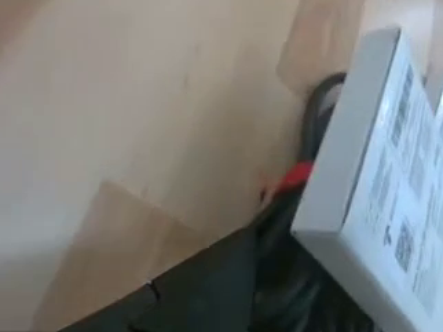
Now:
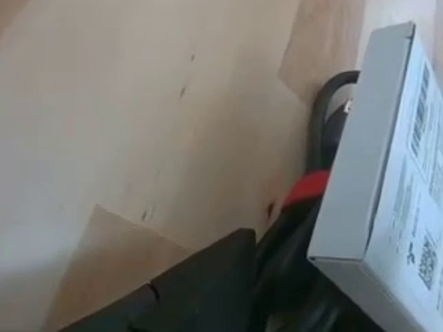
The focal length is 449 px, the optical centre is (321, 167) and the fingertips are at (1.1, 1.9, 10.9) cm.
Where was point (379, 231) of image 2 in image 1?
[356, 211]
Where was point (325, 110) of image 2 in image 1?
[318, 107]
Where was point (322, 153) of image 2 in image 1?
[313, 145]
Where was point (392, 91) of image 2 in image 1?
[375, 89]
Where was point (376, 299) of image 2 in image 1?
[353, 275]
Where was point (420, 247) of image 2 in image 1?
[397, 231]
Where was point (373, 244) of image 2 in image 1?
[349, 222]
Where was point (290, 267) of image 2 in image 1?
[275, 246]
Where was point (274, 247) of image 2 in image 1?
[263, 230]
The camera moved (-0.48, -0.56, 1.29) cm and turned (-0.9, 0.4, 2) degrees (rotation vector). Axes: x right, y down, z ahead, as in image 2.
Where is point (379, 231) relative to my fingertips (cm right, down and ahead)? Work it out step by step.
Match in image 1: (356, 211)
Lens distortion: small
Corrected for the turn = (356, 211) rotated by (0.9, -0.4, -2) degrees = (354, 203)
Shift in y = 203 - 231 = -28 px
Pixels from centre = 203 - 167 = 36 px
Depth = (focal length · move down - pixels from centre · move ahead) / shift = (449 · (-0.56) - 36 · 1.29) / (-28) = (-251.44 - 46.44) / (-28) = -297.88 / (-28) = 10.6 cm
Right of the camera = (x - centre x) · depth / focal length = (379 - 321) · 10.6 / 449 = 1.4 cm
Down from the camera = (y - centre y) · depth / focal length = (231 - 167) · 10.6 / 449 = 1.5 cm
From the fingertips = (right, down, depth) - fingertips = (1.4, 1.5, 10.6) - (1.1, 1.9, 10.9) = (0.3, -0.4, -0.3) cm
Would closing now pinch that exact spot? yes
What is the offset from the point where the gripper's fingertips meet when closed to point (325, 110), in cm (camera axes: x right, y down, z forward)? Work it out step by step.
Match in image 1: (318, 107)
Lens distortion: small
Corrected for the turn = (318, 107) rotated by (0.9, -0.4, -2) degrees = (313, 100)
Shift in x = 313 - 325 = -12 px
Pixels from centre = 313 - 321 = -8 px
Depth = (focal length · move right - pixels from centre · move ahead) / shift = (449 · (-0.48) - (-8) · 1.29) / (-12) = (-215.52 - (-10.32)) / (-12) = -205.2 / (-12) = 17.1 cm
Right of the camera = (x - centre x) · depth / focal length = (325 - 321) · 17.1 / 449 = 0.2 cm
Down from the camera = (y - centre y) · depth / focal length = (110 - 167) · 17.1 / 449 = -2.2 cm
From the fingertips = (right, down, depth) - fingertips = (0.2, -2.2, 17.1) - (1.1, 1.9, 10.9) = (-0.9, -4.1, 6.2) cm
Would closing now pinch that exact spot? no
